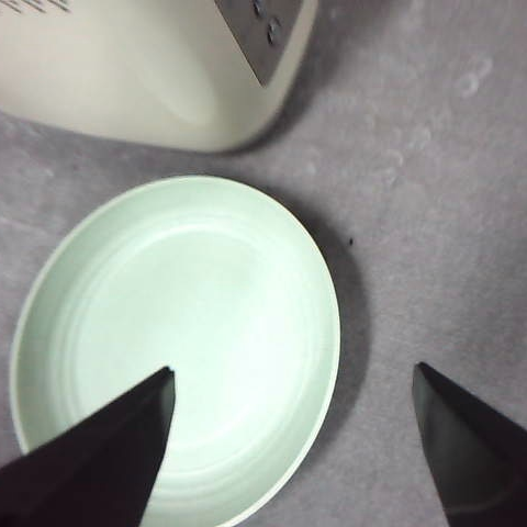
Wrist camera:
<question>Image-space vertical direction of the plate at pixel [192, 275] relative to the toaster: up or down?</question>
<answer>Down.</answer>
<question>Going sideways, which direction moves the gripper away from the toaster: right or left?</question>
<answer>Right.</answer>
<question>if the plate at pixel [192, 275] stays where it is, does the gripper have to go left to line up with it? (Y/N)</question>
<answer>Y.</answer>
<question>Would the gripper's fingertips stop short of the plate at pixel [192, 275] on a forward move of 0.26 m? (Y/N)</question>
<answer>N.</answer>
